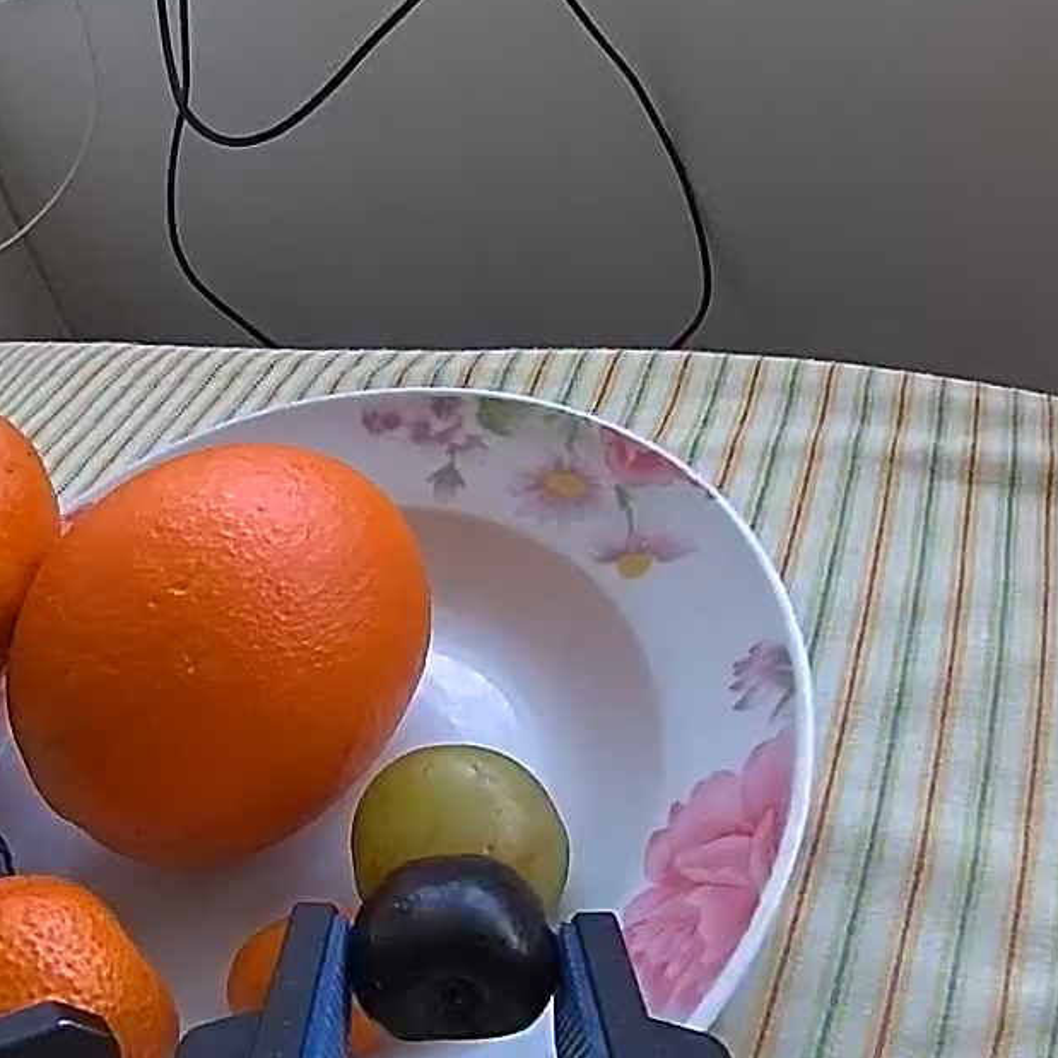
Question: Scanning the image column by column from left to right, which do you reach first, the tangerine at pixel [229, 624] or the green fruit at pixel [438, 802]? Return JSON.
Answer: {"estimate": "the tangerine"}

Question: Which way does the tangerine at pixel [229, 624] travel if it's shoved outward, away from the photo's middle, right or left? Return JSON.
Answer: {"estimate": "left"}

